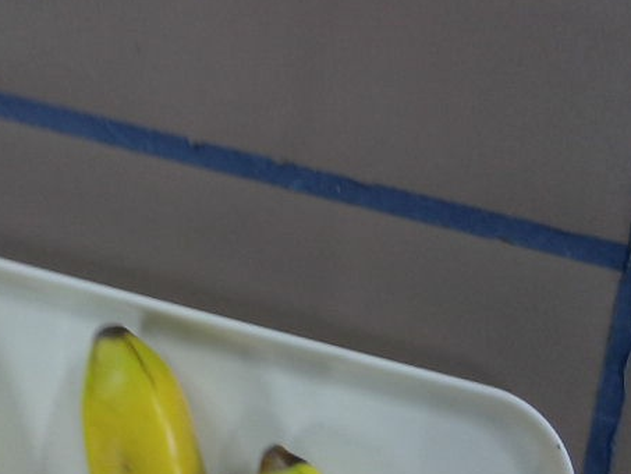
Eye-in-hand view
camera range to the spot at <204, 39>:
9.8 inches
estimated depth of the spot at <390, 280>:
9.3 inches
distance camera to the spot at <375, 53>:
9.8 inches
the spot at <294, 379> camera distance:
9.0 inches
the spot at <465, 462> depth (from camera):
8.8 inches
